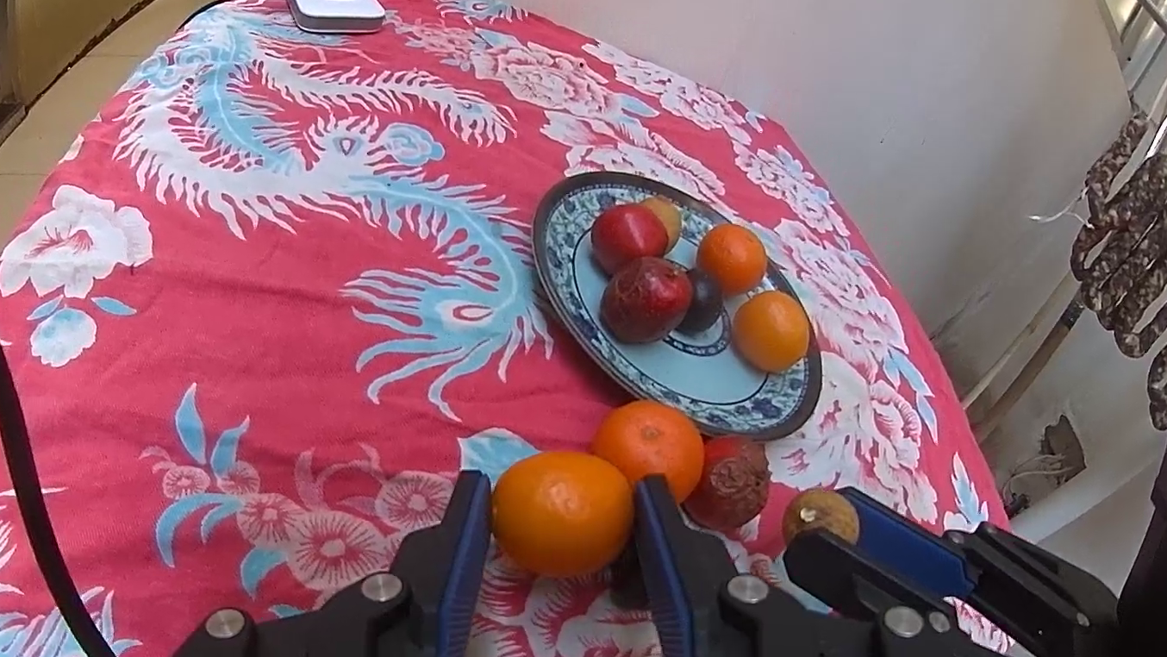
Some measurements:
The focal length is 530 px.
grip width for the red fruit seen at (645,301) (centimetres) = 3
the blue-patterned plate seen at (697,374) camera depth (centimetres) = 21
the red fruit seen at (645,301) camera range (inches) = 7
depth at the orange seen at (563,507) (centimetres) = 12
